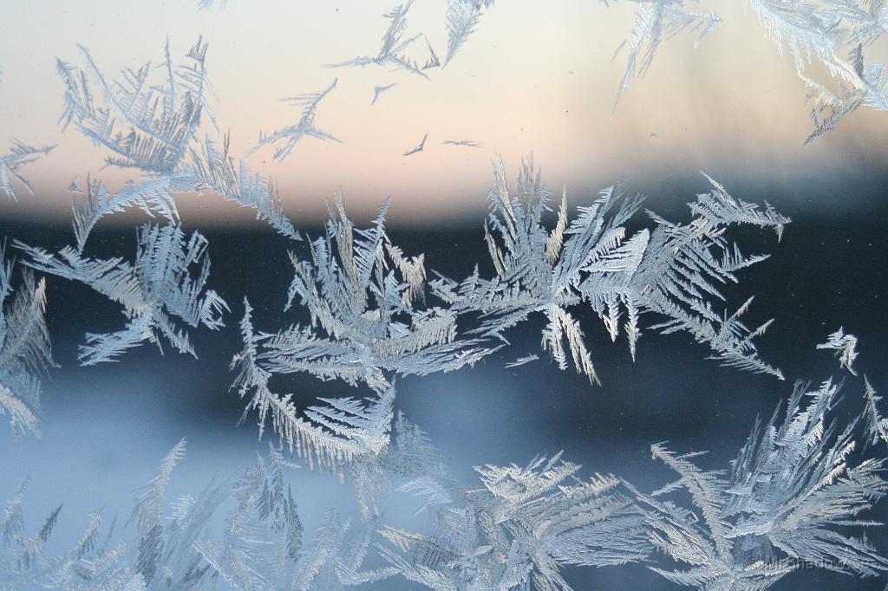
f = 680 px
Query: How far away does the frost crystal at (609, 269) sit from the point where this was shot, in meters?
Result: Approximately 0.082 m.
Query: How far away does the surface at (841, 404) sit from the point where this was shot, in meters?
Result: Approximately 0.085 m.
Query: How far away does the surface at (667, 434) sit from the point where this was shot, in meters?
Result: Approximately 0.084 m.
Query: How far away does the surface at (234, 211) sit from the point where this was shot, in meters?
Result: Approximately 0.081 m.
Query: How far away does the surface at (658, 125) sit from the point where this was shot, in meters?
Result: Approximately 0.083 m.
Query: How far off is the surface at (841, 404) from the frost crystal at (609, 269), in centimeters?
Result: Approximately 3.4 cm.
